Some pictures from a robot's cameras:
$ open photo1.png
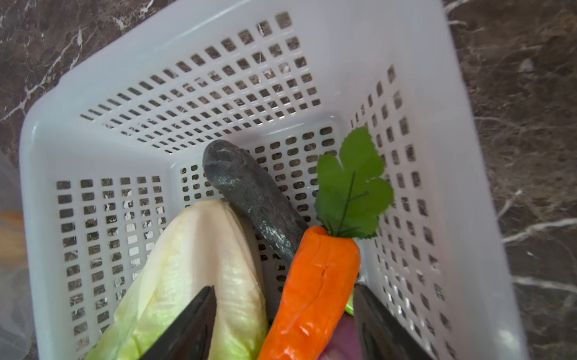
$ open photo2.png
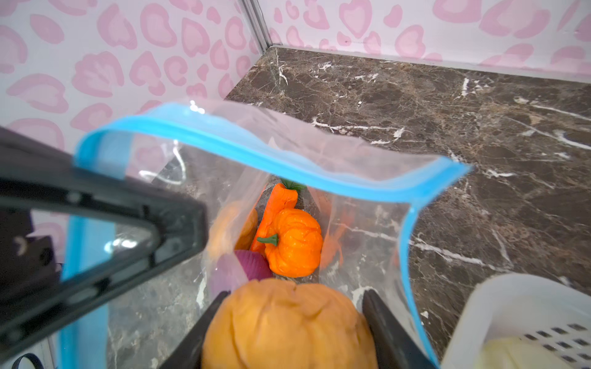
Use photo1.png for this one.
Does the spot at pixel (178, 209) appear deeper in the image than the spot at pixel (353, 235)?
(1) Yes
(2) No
1
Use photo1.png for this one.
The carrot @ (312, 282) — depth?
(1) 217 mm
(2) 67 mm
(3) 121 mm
3
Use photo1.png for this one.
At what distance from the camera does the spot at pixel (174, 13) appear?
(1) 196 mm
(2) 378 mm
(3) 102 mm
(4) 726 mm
3
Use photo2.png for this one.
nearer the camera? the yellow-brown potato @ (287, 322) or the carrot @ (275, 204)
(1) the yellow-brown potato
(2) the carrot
1
